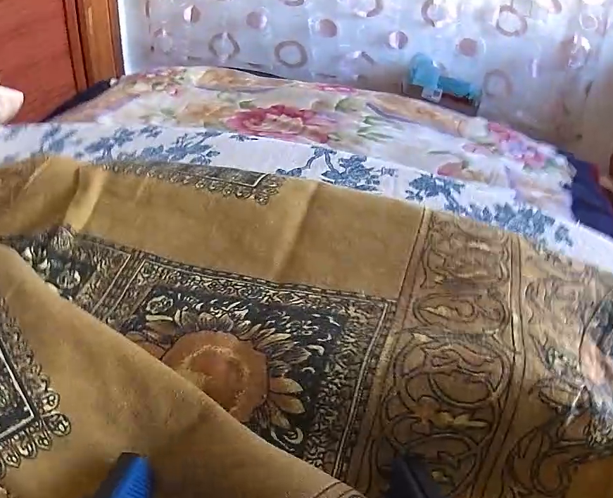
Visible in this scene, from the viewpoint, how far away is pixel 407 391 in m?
0.12

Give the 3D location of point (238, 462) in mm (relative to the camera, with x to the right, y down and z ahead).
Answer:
(-17, 54, 100)

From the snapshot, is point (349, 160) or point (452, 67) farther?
point (452, 67)

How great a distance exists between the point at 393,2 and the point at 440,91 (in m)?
0.45

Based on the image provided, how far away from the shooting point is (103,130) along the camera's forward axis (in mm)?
320

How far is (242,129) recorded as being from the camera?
0.99 meters

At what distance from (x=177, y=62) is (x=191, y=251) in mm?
2167

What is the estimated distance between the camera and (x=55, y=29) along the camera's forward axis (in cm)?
98.6

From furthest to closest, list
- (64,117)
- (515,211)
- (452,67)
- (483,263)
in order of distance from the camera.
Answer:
1. (452,67)
2. (64,117)
3. (515,211)
4. (483,263)

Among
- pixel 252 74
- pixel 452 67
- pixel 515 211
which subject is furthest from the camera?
pixel 452 67

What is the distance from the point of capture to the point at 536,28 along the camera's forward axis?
1.47 meters

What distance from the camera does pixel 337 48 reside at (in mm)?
1812

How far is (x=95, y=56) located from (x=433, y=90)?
4.109 feet

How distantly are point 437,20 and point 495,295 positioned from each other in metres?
1.86

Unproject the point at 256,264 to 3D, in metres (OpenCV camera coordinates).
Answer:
(-0.019, 0.006, 0.169)

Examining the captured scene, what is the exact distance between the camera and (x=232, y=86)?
48.44 inches

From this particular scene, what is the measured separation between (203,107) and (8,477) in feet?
3.69

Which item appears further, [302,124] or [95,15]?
[95,15]

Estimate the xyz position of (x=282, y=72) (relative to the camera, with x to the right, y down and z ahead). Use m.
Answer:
(-0.096, -0.843, 1.930)

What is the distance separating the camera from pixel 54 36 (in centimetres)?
99.0

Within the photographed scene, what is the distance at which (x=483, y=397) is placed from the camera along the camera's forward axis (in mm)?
117

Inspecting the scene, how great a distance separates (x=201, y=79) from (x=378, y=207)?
4.061ft
